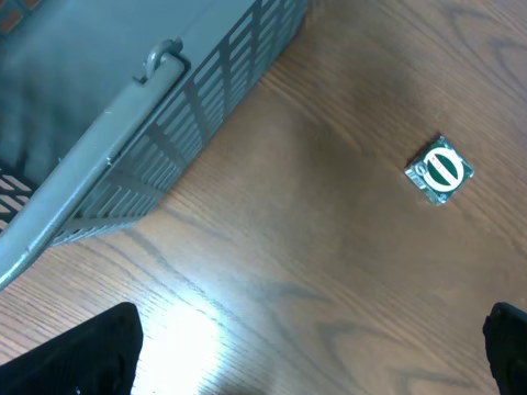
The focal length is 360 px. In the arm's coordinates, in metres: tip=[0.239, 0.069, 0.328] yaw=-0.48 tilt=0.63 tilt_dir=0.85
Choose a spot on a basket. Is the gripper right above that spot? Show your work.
Basket: pixel (59, 185)
Going straight down, the gripper lands at: (259, 267)
Gap right in the picture ≈ -0.101 m
Gap up in the picture ≈ 0.047 m
Picture right, in the arm's axes = (cos(yaw), sin(yaw)) = (cos(-0.48), sin(-0.48)) = (0.887, -0.462)
Picture up, in the arm's axes = (-sin(yaw), cos(yaw)) = (0.462, 0.887)
Move = gap right × picture right + gap up × picture up = -0.101 × (0.887, -0.462) + 0.047 × (0.462, 0.887) = (-0.068, 0.088) m
Target = tip + move = (0.239, 0.069) + (-0.068, 0.088) = (0.171, 0.157) m
Length of the move = √((-0.068)² + 0.088²) = 0.111 m
Lined up (within 0.02 m)? 0.111 ≥ 0.02, so no
